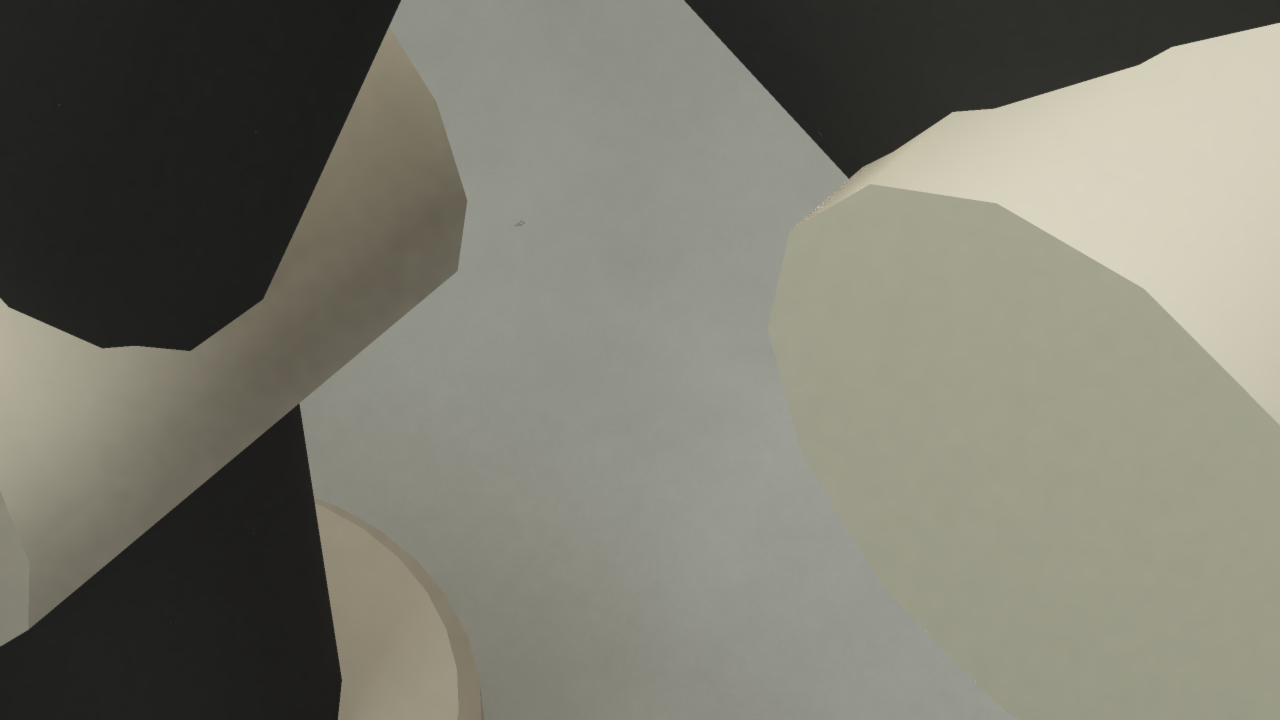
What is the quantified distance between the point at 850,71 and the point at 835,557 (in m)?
0.424

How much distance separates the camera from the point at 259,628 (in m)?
0.914

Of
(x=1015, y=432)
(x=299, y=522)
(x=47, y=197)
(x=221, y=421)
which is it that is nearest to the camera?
(x=1015, y=432)

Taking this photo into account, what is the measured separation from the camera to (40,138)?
0.770 m

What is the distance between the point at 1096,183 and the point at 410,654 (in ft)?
1.336

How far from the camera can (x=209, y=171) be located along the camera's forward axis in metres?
0.774

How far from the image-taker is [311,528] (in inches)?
36.66

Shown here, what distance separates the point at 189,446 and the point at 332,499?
203mm

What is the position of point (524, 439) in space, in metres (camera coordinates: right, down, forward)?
(-0.024, 0.016, 1.059)

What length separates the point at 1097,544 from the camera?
61.8cm

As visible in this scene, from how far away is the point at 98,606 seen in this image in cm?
89.0

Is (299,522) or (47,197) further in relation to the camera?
(299,522)

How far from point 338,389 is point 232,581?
174 mm

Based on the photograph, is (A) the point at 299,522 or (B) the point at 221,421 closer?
(B) the point at 221,421

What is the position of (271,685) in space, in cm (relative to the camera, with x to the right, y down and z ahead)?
(-6.7, 5.9, 92.7)

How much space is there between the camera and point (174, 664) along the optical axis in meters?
0.906

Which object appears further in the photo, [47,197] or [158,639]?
[158,639]

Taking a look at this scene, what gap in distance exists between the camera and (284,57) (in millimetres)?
744

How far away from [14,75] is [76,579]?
0.384 feet

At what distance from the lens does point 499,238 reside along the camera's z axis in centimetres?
109.7

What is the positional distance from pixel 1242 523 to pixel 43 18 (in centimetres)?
22.7

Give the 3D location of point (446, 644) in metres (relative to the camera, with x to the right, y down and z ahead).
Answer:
(-0.037, 0.054, 0.979)

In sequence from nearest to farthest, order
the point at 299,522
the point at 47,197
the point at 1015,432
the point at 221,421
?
1. the point at 1015,432
2. the point at 47,197
3. the point at 221,421
4. the point at 299,522
